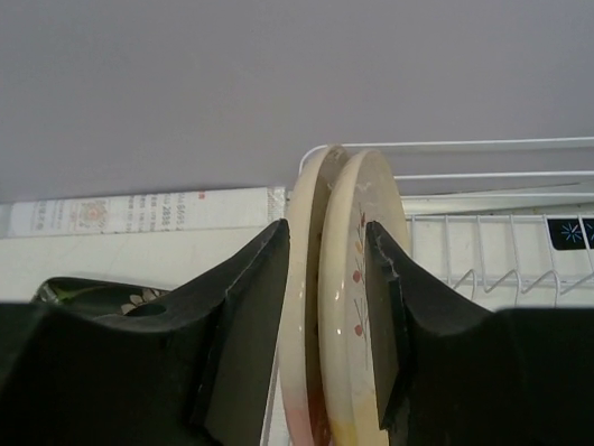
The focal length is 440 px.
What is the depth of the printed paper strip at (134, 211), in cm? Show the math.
True size ≈ 4.1 cm
Endpoints: (134, 195), (136, 232)
Apparent size = sqrt((136 - 134)^2 + (232 - 195)^2) = 37 px
Depth = focal length * true size / apparent size = 440 * 4.1 / 37 = 48.8 cm
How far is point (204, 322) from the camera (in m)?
0.067
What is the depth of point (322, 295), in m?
0.196
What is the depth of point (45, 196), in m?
0.476
